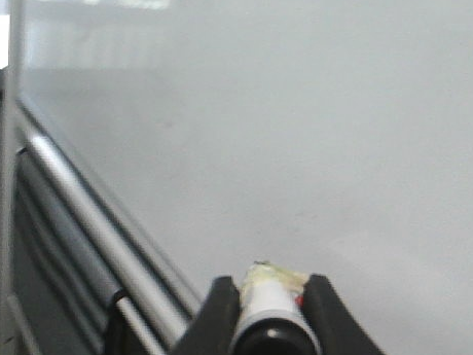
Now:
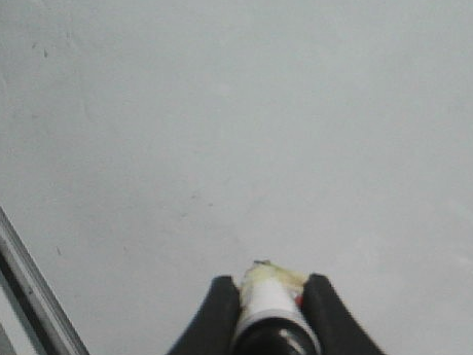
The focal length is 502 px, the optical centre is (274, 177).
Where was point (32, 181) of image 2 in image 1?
[185, 223]
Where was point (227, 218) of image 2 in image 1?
[335, 221]
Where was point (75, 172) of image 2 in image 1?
[213, 209]
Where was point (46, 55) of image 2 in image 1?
[169, 120]
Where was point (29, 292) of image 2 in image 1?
hidden
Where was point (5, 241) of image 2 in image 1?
[179, 274]
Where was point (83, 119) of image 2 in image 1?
[208, 165]
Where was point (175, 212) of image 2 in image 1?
[294, 224]
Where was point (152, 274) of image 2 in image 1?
hidden
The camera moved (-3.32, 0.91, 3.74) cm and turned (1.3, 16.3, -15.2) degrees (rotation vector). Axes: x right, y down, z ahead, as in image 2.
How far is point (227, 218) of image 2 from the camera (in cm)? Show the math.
Match in image 1: (335, 221)
Lens distortion: small
With the camera's turn undone = (335, 221) rotated by (-1.3, -16.3, 15.2) degrees = (177, 228)
Shift in x = 177 - 227 = -50 px
Pixels from centre = 177 - 274 = -97 px
Depth = (focal length * move right - pixels from centre * move ahead) / shift = (502 * (-3.32) - (-97) * 3.74) / (-50) = (-1666.64 - (-362.78)) / (-50) = -1303.86 / (-50) = 26.1 cm
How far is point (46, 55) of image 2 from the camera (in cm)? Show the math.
Match in image 1: (169, 120)
Lens distortion: small
With the camera's turn undone = (169, 120) rotated by (-1.3, -16.3, 15.2) degrees = (28, 78)
Shift in y = 78 - 55 = 23 px
Pixels from centre = 78 - 177 = -99 px
Depth = (focal length * move down - pixels from centre * move ahead) / shift = (502 * 0.91 - (-99) * 3.74) / 23 = (456.82 - (-370.26)) / 23 = 827.08 / 23 = 36.0 cm
